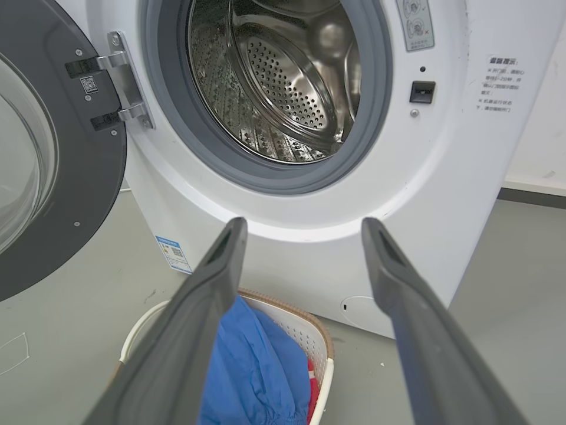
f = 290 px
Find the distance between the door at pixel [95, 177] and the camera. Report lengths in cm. approximately 45.2cm
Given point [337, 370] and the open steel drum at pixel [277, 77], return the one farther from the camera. the open steel drum at pixel [277, 77]
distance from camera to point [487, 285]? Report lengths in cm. approximately 65.4cm
